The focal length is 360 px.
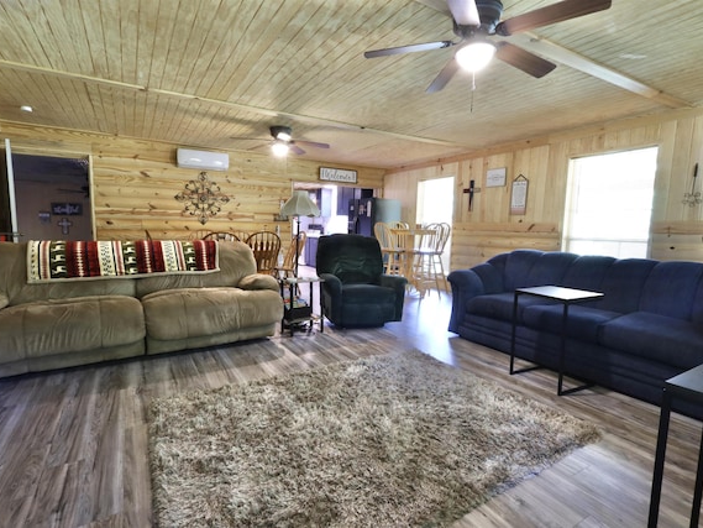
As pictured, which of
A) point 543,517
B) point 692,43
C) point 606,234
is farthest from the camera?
point 606,234

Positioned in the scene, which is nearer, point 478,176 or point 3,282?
point 3,282

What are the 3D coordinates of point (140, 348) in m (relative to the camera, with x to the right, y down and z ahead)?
(-1.67, 0.66, 2.77)

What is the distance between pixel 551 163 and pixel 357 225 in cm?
371

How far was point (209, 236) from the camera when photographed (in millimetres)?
6071

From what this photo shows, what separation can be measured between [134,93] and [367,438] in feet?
12.5

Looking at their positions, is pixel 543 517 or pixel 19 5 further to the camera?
pixel 19 5

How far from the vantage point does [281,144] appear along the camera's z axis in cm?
475

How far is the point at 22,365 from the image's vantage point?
2.37 m

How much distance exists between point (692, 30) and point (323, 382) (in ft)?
10.7

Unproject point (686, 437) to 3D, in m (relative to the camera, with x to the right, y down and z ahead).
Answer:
(1.79, 0.92, 2.00)

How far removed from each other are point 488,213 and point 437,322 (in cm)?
244

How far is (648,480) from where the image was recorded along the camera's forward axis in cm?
164

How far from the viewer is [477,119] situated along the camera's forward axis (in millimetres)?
4307

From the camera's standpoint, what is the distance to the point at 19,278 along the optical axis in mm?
2750

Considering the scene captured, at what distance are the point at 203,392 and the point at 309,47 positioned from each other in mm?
2500

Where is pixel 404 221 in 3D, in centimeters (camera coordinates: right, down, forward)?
(107, -87, 743)

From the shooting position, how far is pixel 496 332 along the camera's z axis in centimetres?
325

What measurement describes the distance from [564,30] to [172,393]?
342 cm

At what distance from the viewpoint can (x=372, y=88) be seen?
11.0 ft

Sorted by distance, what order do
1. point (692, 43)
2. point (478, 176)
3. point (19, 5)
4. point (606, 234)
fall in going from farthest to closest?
point (478, 176)
point (606, 234)
point (692, 43)
point (19, 5)

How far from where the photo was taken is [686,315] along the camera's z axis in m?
2.75

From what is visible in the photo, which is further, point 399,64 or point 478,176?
point 478,176
